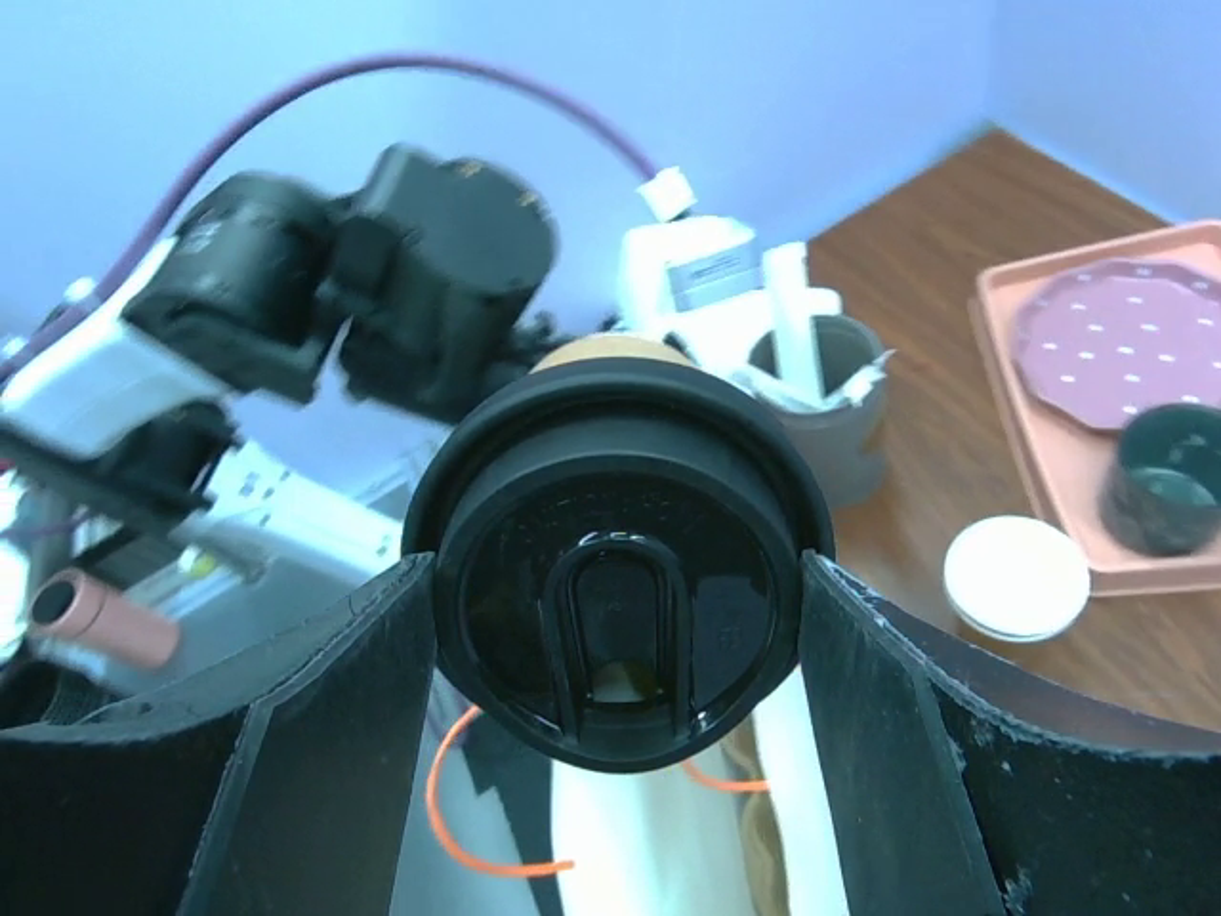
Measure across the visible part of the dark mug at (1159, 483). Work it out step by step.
True span: about 11.4 cm
Edge pixels: (1159, 407), (1159, 556)
Span in pixels = 556 - 407 = 149 px
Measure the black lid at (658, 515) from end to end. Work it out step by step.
True span: about 8.0 cm
Edge pixels: (474, 700), (764, 410)
Span in pixels = sqrt((764 - 474)^2 + (700 - 410)^2) = 410 px
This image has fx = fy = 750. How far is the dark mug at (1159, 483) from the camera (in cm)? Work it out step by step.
Depth = focal length * true span / span in pixels = 750 * 11.4 / 149 = 57.4 cm
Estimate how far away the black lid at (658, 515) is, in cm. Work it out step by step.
Depth = focal length * true span / span in pixels = 750 * 8.0 / 410 = 14.6 cm
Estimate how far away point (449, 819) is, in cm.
65.7
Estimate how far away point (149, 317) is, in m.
0.299
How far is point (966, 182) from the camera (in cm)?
87.8
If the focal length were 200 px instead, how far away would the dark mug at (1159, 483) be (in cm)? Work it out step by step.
Depth = focal length * true span / span in pixels = 200 * 11.4 / 149 = 15.3 cm
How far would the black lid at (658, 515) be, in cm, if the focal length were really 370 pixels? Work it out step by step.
Depth = focal length * true span / span in pixels = 370 * 8.0 / 410 = 7.2 cm
